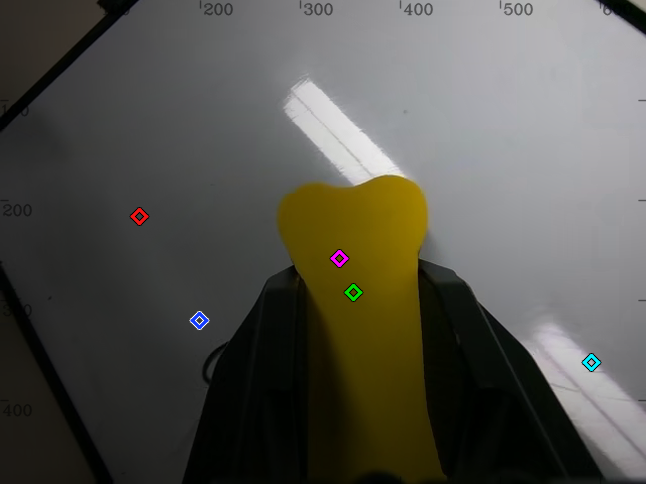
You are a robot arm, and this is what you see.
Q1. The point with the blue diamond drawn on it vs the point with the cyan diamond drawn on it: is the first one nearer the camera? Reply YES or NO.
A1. NO

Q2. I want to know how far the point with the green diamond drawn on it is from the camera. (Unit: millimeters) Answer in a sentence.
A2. The distance between the lens and the point with the green diamond drawn on it is 85 mm.

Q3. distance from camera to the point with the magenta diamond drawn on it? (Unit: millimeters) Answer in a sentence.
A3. The camera is separated from the point with the magenta diamond drawn on it by 87 mm.

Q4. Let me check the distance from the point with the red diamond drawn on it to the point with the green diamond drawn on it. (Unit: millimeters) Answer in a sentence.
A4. A straight line from the point with the red diamond drawn on it to the point with the green diamond drawn on it would be 85 mm long.

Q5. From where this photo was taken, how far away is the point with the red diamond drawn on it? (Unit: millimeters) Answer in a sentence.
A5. The depth of the point with the red diamond drawn on it is 133 mm.

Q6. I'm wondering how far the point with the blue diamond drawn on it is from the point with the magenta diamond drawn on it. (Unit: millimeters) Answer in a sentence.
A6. The real-world distance between the point with the magenta diamond drawn on it and the point with the blue diamond drawn on it is approximately 56 mm.

